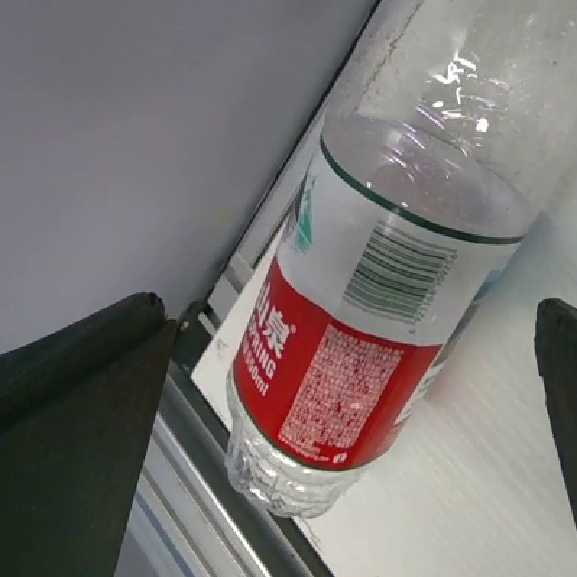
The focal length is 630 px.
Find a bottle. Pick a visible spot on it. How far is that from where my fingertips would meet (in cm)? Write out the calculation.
Where the fingertips would meet: pixel (348, 308), depth ≈ 14.9 cm
Bottle: pixel (451, 127), depth ≈ 17.3 cm
Forward = object depth - fingertip depth = 17.3 - 14.9 = 2.4 cm
Right of the fingertips ≈ 2.8 cm
Down from the fingertips ≈ -4.7 cm
Straight-line distance = √(forward² + right² + down²) = √(2.4² + 2.8² + (-4.7)²) = 6.0 cm
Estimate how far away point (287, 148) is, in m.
0.278
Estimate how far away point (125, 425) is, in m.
0.123
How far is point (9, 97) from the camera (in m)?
0.168
